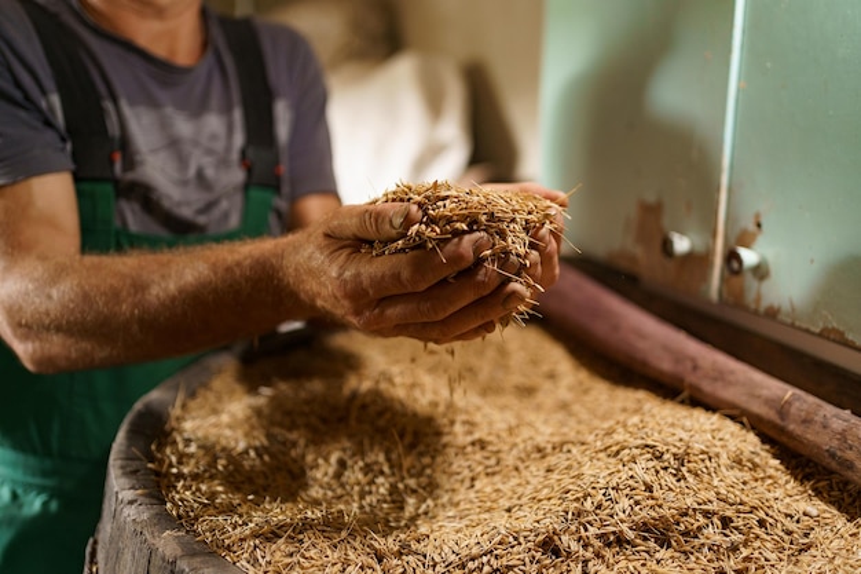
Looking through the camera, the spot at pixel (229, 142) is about 48.2 in away.
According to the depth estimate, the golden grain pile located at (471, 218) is 33.4 in from the camera.
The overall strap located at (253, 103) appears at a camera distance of 48.5 in.
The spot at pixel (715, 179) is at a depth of 42.3 in.
